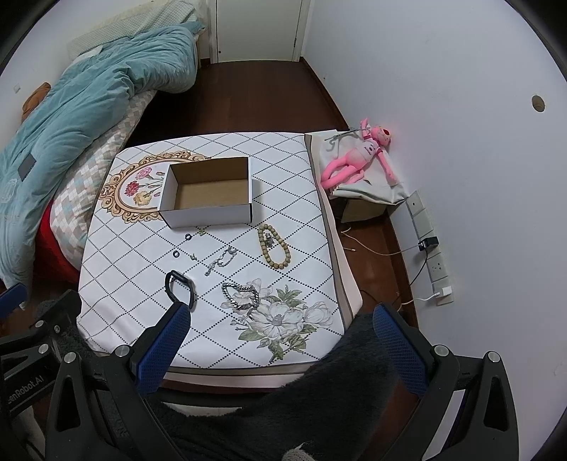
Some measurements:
Query: If you measured from the camera, how much farther would the power strip @ (431, 248) be than the patterned table @ (142, 255)?
Result: approx. 276 mm
Query: distance from camera to the black wristband @ (180, 286)?
Result: approx. 370 mm
Query: Order the pink plush toy @ (358, 160) and point (140, 332) by distance to the camera: which is closest?
Result: point (140, 332)
Query: State how much farther from the camera point (378, 174) is than point (246, 364).
Result: approx. 523 mm
Query: What is the distance between the black wristband @ (180, 286) and the pink plush toy @ (358, 160), measured point to point?
Result: approx. 819 mm
